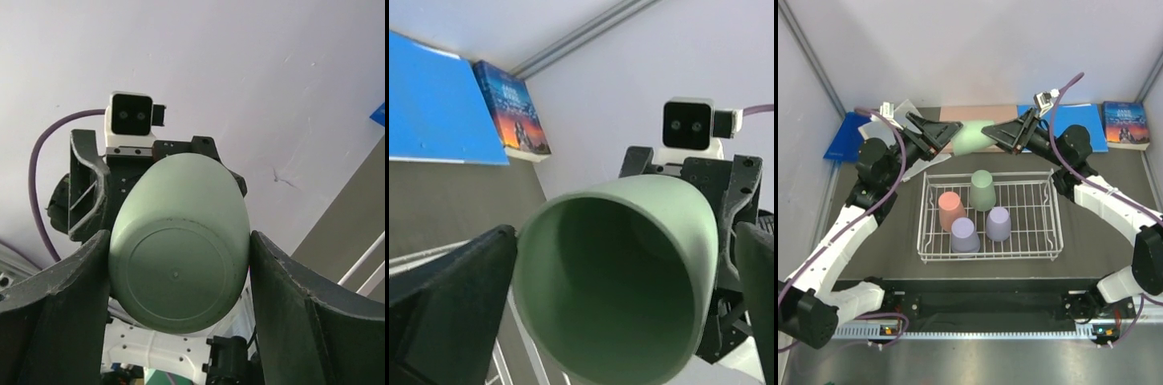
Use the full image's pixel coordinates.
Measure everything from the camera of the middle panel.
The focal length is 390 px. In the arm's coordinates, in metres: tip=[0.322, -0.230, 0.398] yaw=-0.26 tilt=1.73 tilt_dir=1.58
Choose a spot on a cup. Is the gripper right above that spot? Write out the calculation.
Cup: at (616, 281)
Spot straight below the gripper: (623, 231)
Error right in the picture ~ 0.046 m
Error up in the picture ~ 0.029 m, ignoring height (the point only appears below the landing spot because of the viewpoint)
Picture right, in the arm's axes = (cos(yaw), sin(yaw)) = (cos(-0.26), sin(-0.26)) = (0.966, -0.257)
Picture up, in the arm's axes = (-sin(yaw), cos(yaw)) = (0.257, 0.966)
Move = error right * picture right + error up * picture up = 0.046 * (0.966, -0.257) + 0.029 * (0.257, 0.966) = (0.052, 0.016) m
Target = tip + move = (0.322, -0.230) + (0.052, 0.016) = (0.374, -0.214) m
Length of the move = sqrt(0.052**2 + 0.016**2) = 0.054 m
Lined up (within 0.02 m)? 0.054 >= 0.02, so no
